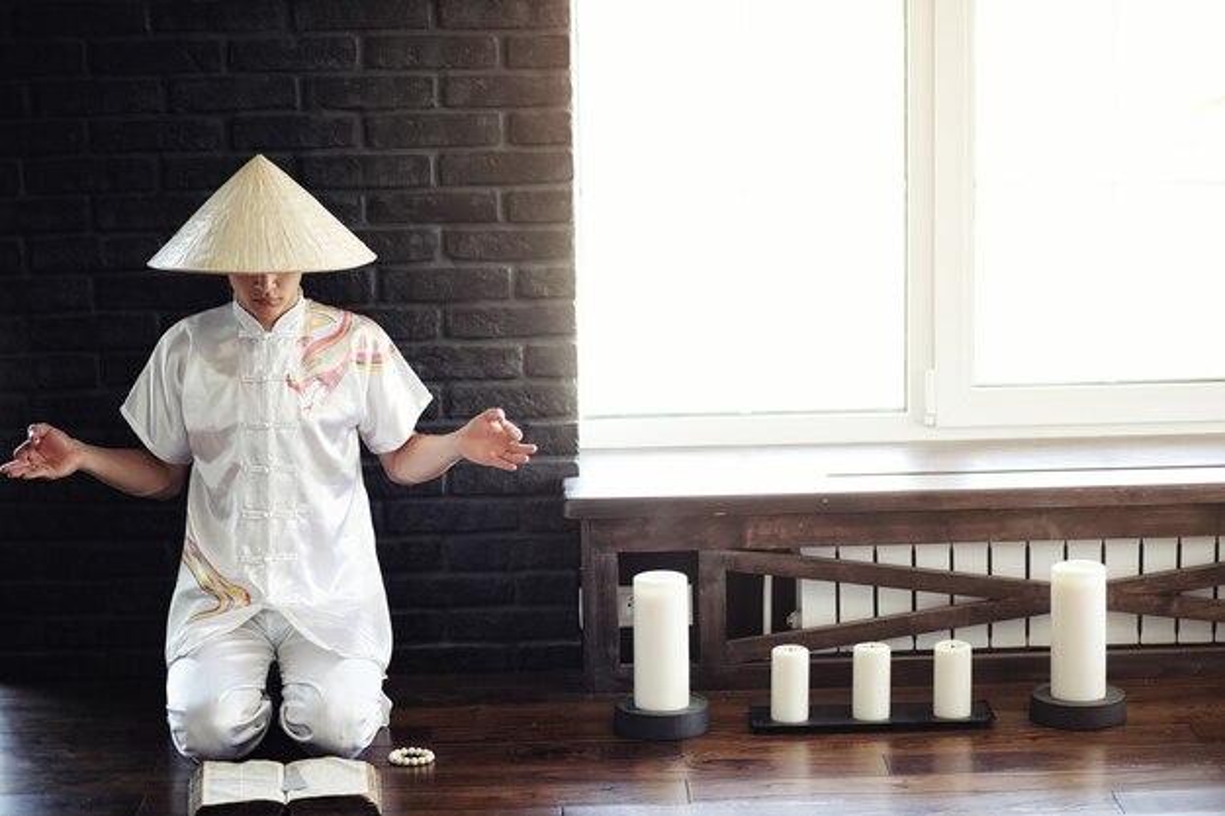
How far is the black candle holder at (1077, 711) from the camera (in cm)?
367.8
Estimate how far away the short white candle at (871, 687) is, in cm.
367.4
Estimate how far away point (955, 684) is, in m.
3.688
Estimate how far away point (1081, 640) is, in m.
3.691
